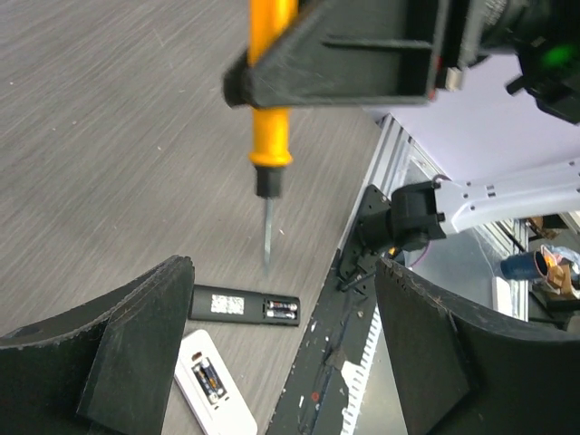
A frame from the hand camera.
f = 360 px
Operator: Seen from the camera, would moving leftward make the gripper's sideways miss of the white remote worse?
a: yes
b: no
Robot: b
Operator: From the camera's perspective, should a hand pushing the white remote sideways toward the gripper start on its right or left side?
a: right
b: left
Robot: b
Operator: If you crop this photo a little at a time from the bottom edge, which of the battery at 273,313 or the white remote gets cut off first?
a: the battery
b: the white remote
Robot: b
